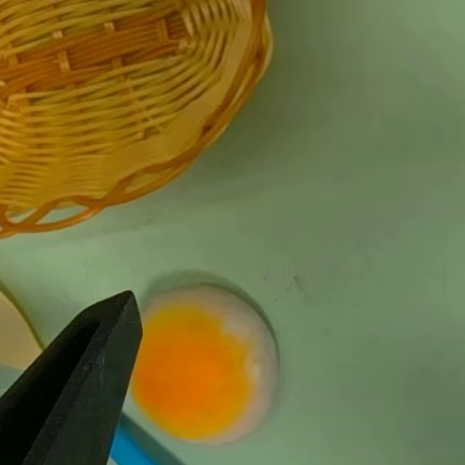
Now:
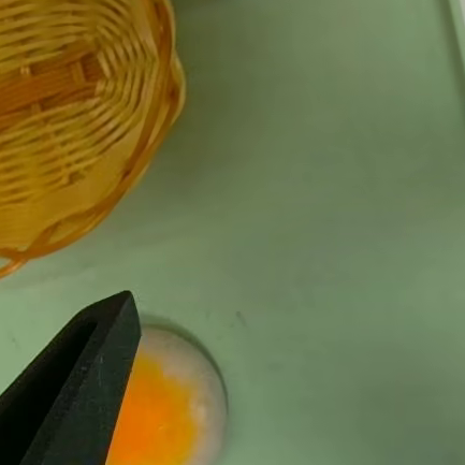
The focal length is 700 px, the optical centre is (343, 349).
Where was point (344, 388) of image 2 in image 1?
[396, 358]
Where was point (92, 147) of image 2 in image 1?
[170, 104]
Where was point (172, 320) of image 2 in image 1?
[230, 280]
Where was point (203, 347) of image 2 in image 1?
[260, 309]
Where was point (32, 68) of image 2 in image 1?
[116, 23]
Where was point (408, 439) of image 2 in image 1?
[456, 413]
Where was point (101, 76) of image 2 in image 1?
[184, 35]
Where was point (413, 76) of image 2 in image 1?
out of view
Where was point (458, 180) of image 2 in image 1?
out of view
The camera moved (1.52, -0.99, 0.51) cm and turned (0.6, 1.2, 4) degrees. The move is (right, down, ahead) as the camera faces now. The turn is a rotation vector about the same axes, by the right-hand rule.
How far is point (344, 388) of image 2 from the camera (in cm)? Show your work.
Match in image 1: (396, 358)
Lens distortion: small
With the camera's turn undone = (396, 358) rotated by (-0.6, -1.2, -4) degrees = (382, 362)
Shift in x = 382 − 344 = 38 px
Pixels from centre = 382 − 343 = 39 px
Depth = (focal length × move right − pixels from centre × move ahead) / shift = (700 × 1.52 − 39 × 0.51) / 38 = (1064 − 19.89) / 38 = 1044.11 / 38 = 27.5 cm
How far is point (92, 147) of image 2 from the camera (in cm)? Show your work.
Match in image 1: (170, 104)
Lens distortion: small
With the camera's turn undone = (170, 104) rotated by (-0.6, -1.2, -4) degrees = (139, 124)
Shift in x = 139 − 92 = 47 px
Pixels from centre = 139 − 343 = -204 px
Depth = (focal length × move right − pixels from centre × move ahead) / shift = (700 × 1.52 − (-204) × 0.51) / 47 = (1064 − (-104.04)) / 47 = 1168.04 / 47 = 24.9 cm
